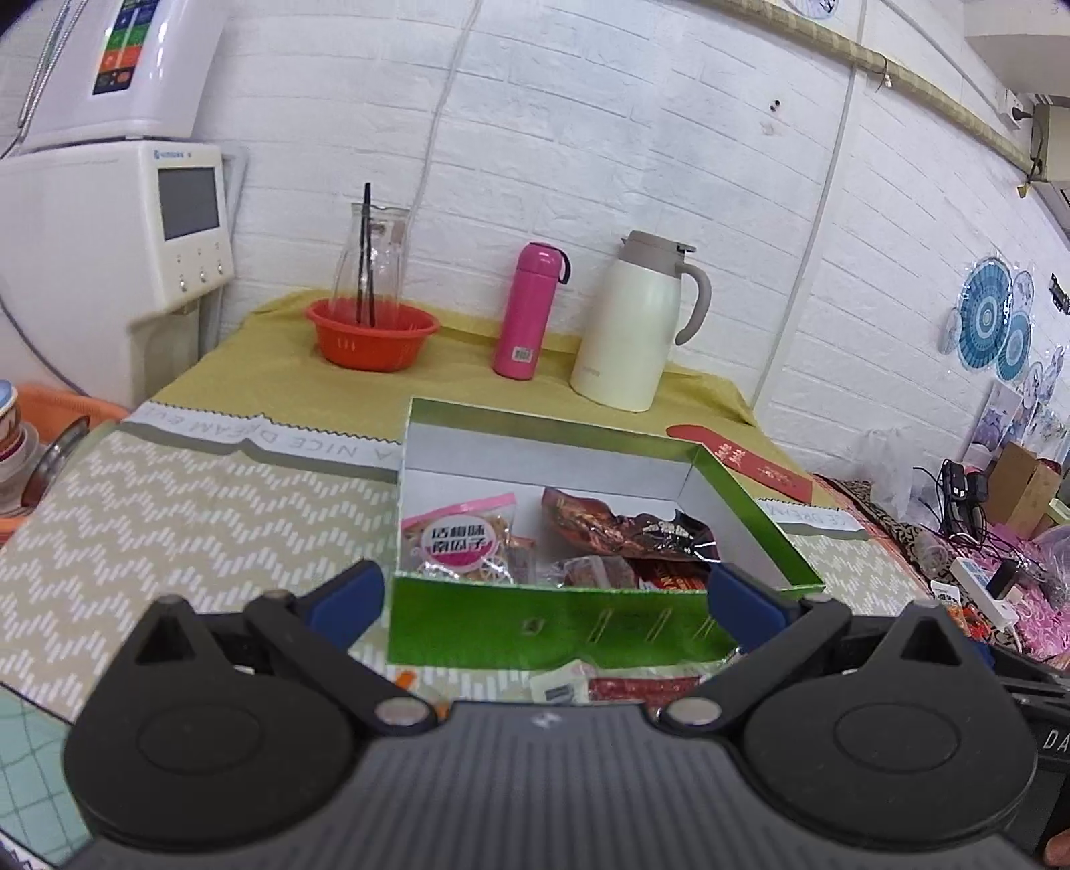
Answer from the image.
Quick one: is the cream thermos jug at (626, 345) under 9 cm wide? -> No
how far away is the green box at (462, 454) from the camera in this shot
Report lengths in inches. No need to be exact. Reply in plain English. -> From the viewpoint of this photo, the green box at (462, 454) is 17 in away.
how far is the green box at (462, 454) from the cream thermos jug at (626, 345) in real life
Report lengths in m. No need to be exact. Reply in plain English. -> A string stretched from the cream thermos jug at (626, 345) to the green box at (462, 454) would measure 0.36 m.
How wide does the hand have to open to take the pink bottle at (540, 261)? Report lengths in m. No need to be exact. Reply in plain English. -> Edge to edge, the pink bottle at (540, 261) spans 0.06 m.
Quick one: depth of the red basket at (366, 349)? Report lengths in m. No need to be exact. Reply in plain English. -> The camera sees the red basket at (366, 349) at a depth of 0.57 m.
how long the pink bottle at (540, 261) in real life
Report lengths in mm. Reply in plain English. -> From one end to the other, the pink bottle at (540, 261) is roughly 199 mm.
